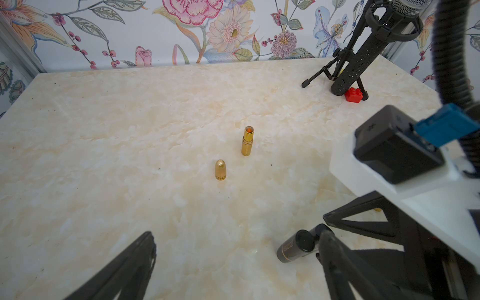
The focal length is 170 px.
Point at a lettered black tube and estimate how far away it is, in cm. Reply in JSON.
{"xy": [296, 247], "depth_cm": 16.6}
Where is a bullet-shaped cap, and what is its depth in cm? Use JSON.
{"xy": [220, 170], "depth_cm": 27.0}
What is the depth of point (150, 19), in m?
0.442
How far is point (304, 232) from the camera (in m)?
0.169
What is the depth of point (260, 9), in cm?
48.6
